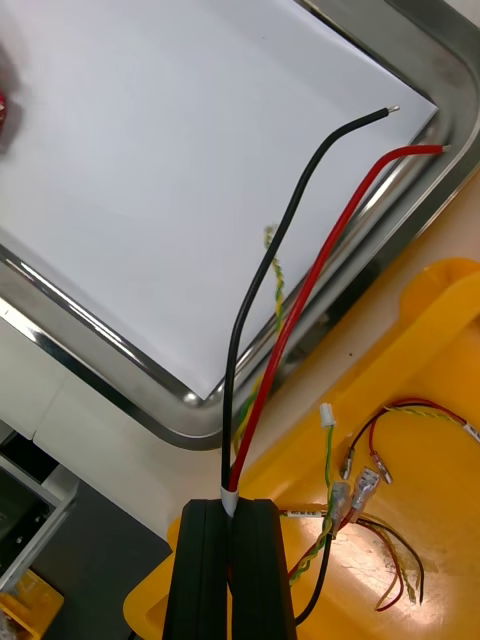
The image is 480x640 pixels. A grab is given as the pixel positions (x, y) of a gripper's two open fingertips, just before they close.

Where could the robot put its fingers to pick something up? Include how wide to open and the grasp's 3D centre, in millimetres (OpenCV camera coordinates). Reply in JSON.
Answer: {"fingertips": [[299, 493], [377, 522]], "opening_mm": 52, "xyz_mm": [69, 122, 253]}

